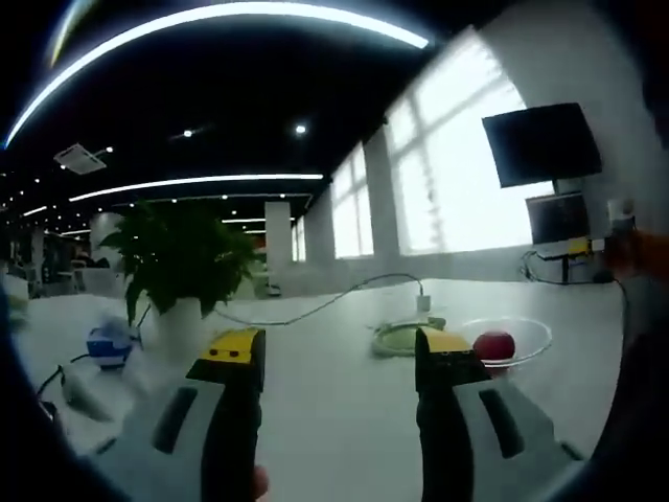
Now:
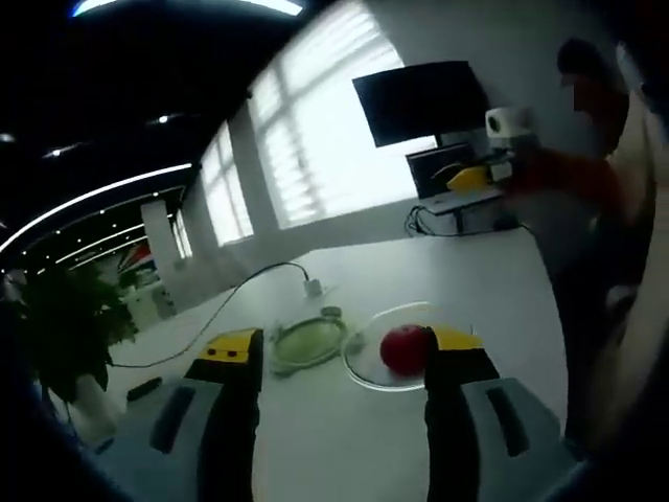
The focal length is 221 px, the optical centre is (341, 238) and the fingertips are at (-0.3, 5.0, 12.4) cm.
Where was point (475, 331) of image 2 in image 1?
[547, 351]
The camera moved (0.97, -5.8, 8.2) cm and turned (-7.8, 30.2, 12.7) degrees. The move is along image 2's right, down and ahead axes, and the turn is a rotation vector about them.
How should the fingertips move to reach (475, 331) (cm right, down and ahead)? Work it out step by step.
In image 1: (547, 351)
Lens distortion: too large to triangulate
Depth ≈ 27.1 cm
Right of the camera ≈ 20.3 cm
Down from the camera ≈ 14.0 cm
From the fingertips = (right, down, depth) - fingertips = (20.3, 14.0, 27.1) - (-0.3, 5.0, 12.4) = (20.6, 9.0, 14.7) cm
Between the fingers? no
